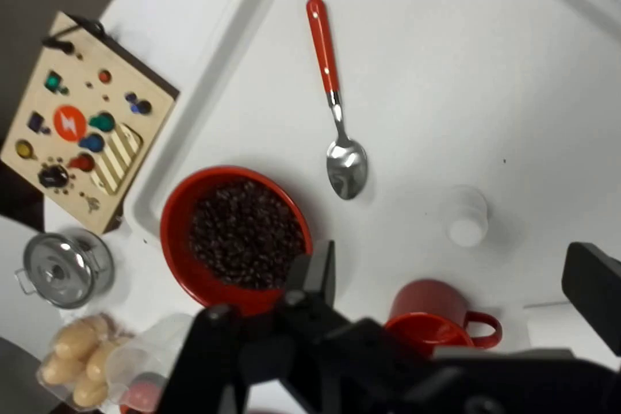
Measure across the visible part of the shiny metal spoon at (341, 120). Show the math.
Physical size ~ 16.0 cm
Edges: (330, 34), (351, 198)
Size in pixels = sqrt((351 - 330)**2 + (198 - 34)**2) = 165 px
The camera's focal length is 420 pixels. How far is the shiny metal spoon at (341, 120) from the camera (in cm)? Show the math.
Depth = focal length * physical size / size in pixels = 420 * 16.0 / 165 = 40.7 cm
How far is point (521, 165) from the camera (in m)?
0.39
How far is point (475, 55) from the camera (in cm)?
38.0
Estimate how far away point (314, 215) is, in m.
0.45
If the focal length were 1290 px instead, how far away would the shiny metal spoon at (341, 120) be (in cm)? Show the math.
Depth = focal length * physical size / size in pixels = 1290 * 16.0 / 165 = 125.1 cm
